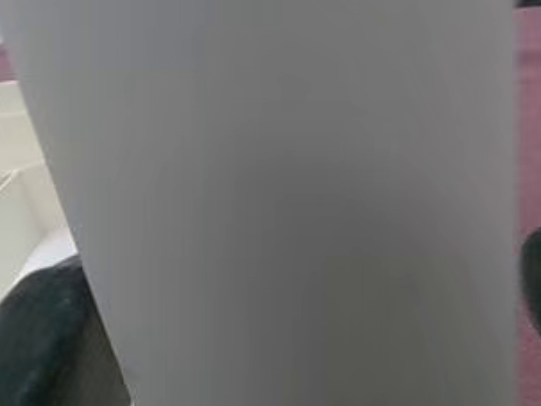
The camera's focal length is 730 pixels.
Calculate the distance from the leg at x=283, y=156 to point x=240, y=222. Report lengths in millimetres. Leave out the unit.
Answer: 7
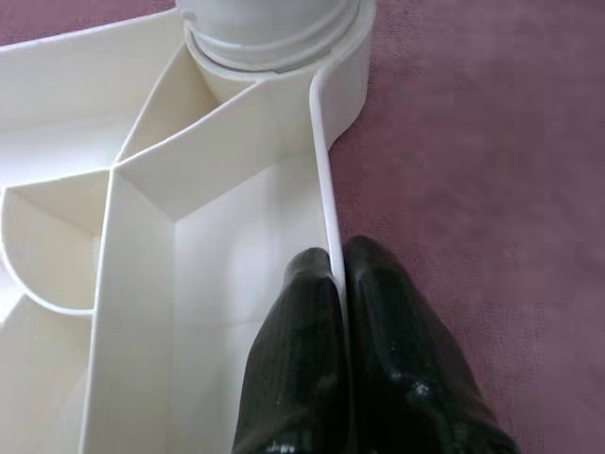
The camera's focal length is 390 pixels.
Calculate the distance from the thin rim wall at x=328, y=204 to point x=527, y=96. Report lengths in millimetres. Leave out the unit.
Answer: 105
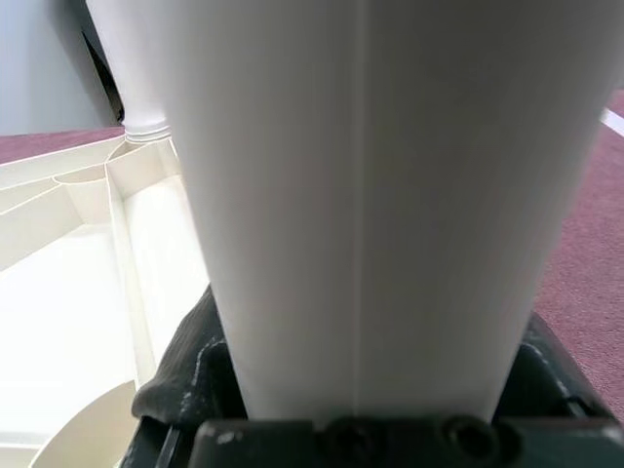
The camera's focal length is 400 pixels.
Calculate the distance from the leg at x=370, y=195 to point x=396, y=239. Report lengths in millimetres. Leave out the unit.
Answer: 7
